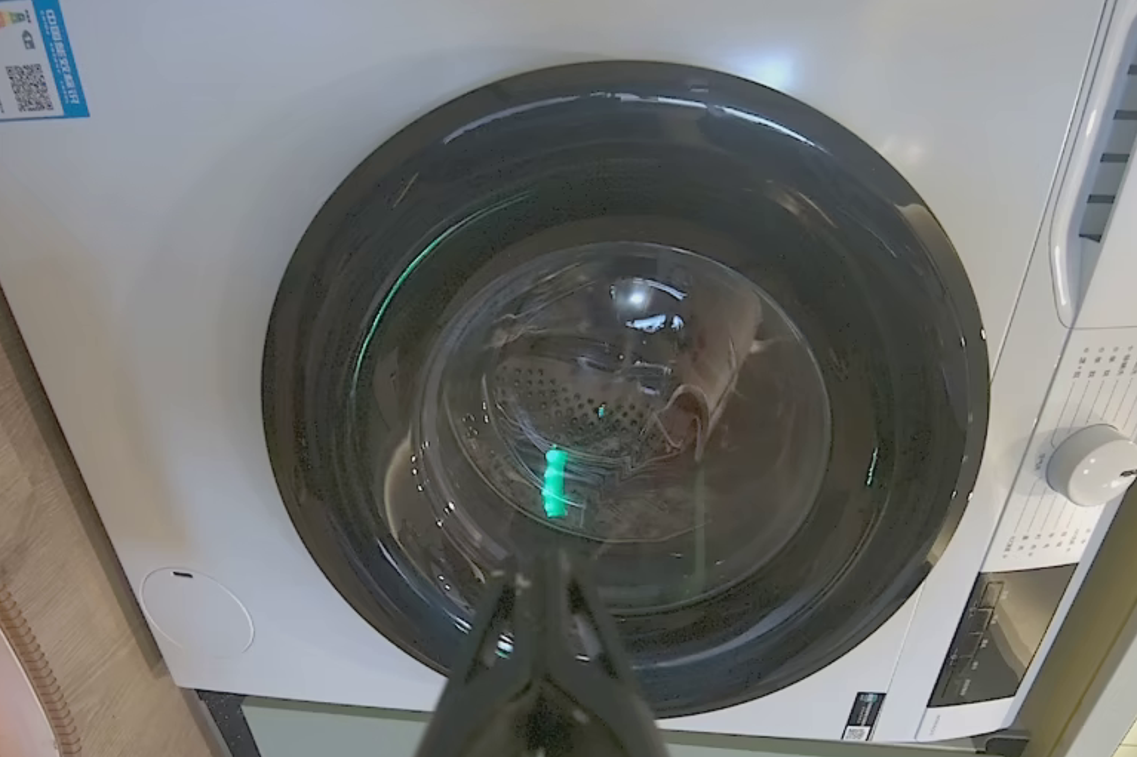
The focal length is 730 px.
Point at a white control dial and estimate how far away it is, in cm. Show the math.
Pixel: (1090, 464)
Opposite edges: (1067, 498), (1118, 431)
Apparent size = √((1118 - 1067)² + (498 - 431)²) = 84 px
True size ≈ 5.6 cm
Distance = focal length · true size / apparent size = 730 · 5.6 / 84 = 48.7 cm
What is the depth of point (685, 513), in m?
0.559
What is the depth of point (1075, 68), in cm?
35.9
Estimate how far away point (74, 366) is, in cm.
54.8
